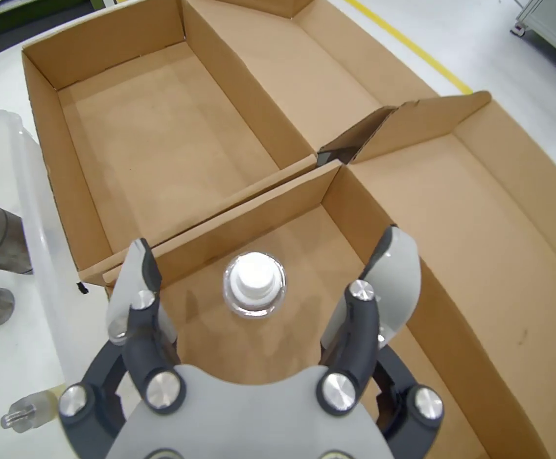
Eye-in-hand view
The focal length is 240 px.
Seen from the camera, the surface at [478, 27] lies at a depth of one hundred forty centimetres.
The depth of the surface at [69, 24] exceeds that of the surface at [456, 388] by four centimetres.
The surface at [416, 12] is at a depth of one hundred thirty-nine centimetres.
The z-distance from the camera to the surface at [421, 85] is thirty centimetres.
The distance separating the surface at [77, 412] and the surface at [322, 83] is roughly thirty-three centimetres.
Measured in 3D, the distance from the surface at [69, 24] to the surface at [478, 27] is two hundred twenty-one centimetres.
